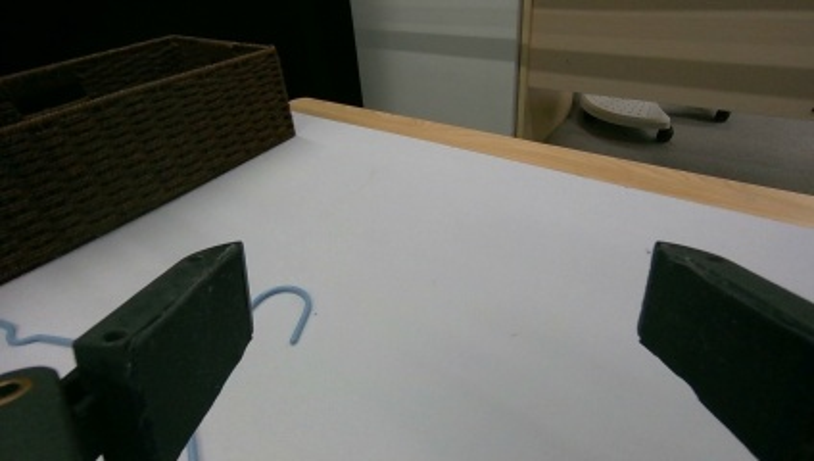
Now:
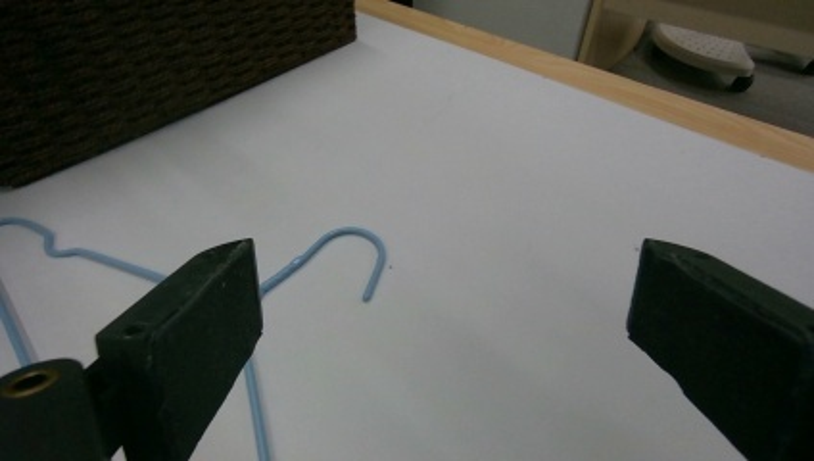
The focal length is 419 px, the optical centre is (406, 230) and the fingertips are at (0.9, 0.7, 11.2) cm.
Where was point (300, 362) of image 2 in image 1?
[233, 403]
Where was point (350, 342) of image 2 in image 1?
[278, 380]
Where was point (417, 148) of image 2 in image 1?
[344, 216]
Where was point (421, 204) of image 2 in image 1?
[344, 260]
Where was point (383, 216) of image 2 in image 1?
[311, 273]
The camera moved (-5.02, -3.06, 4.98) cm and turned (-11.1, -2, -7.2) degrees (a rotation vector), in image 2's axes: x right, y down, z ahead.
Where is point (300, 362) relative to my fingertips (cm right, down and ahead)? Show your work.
Match in image 1: (233, 403)
Lens distortion: small
With the camera's turn undone = (233, 403) rotated by (11.1, 2, 7.2) degrees = (244, 292)
Parallax in y = 292 - 362 = -70 px
Pixels from centre = 292 - 230 = 62 px
Depth = (focal length * move down - pixels from centre * move ahead) / parallax = (419 * (-3.06) - 62 * 4.98) / (-70) = (-1282.14 - 308.76) / (-70) = -1590.9 / (-70) = 22.7 cm
Right of the camera = (x - centre x) * depth / focal length = (300 - 406) * 22.7 / 419 = -5.7 cm
Down from the camera = (y - centre y) * depth / focal length = (362 - 230) * 22.7 / 419 = 7.2 cm
From the fingertips = (right, down, depth) - fingertips = (-5.7, 7.2, 22.7) - (0.9, 0.7, 11.2) = (-6.6, 6.5, 11.5) cm
Is that point where the fingertips would close? no
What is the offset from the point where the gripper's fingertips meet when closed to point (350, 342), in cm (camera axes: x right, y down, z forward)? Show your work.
Match in image 1: (278, 380)
Lens distortion: small
With the camera's turn undone = (278, 380) rotated by (11.1, 2, 7.2) degrees = (287, 277)
Parallax in y = 277 - 342 = -65 px
Pixels from centre = 277 - 230 = 47 px
Depth = (focal length * move down - pixels from centre * move ahead) / parallax = (419 * (-3.06) - 47 * 4.98) / (-65) = (-1282.14 - 234.06) / (-65) = -1516.2 / (-65) = 23.3 cm
Right of the camera = (x - centre x) * depth / focal length = (350 - 406) * 23.3 / 419 = -3.1 cm
Down from the camera = (y - centre y) * depth / focal length = (342 - 230) * 23.3 / 419 = 6.2 cm
From the fingertips = (right, down, depth) - fingertips = (-3.1, 6.2, 23.3) - (0.9, 0.7, 11.2) = (-4.0, 5.5, 12.1) cm
Is that point where the fingertips would close? no
